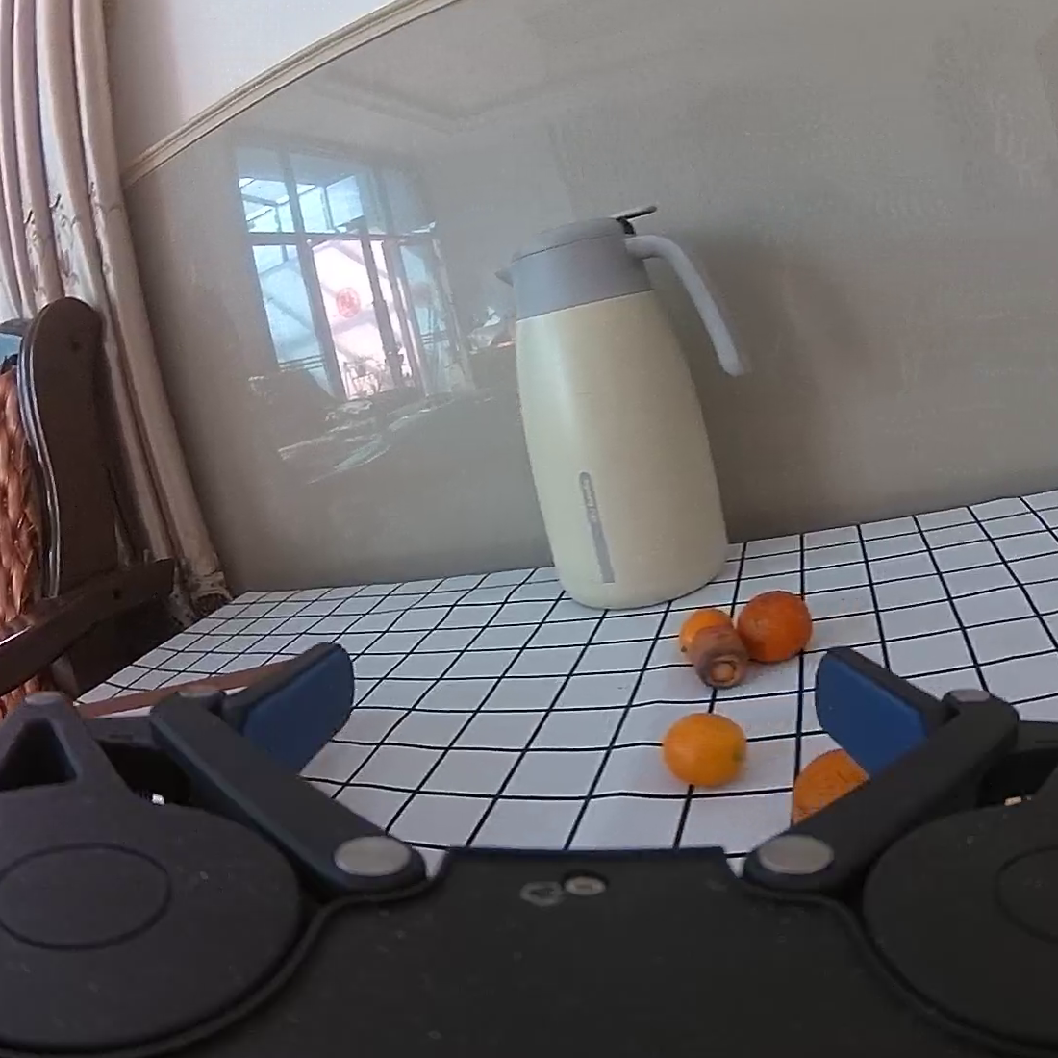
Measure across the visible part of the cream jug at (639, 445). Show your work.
Actual size ≈ 27.1 cm
Edge pixels: (604, 218), (664, 601)
Apparent size = √((664 - 604)² + (601 - 218)²) = 388 px
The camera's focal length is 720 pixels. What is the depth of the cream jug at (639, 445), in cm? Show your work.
Distance from the camera = focal length · actual size / apparent size = 720 · 27.1 / 388 = 50.3 cm
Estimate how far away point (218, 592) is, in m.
0.796
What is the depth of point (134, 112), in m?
0.723
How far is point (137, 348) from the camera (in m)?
0.728
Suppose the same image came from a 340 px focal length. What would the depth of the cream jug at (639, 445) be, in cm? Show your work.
Distance from the camera = focal length · actual size / apparent size = 340 · 27.1 / 388 = 23.7 cm
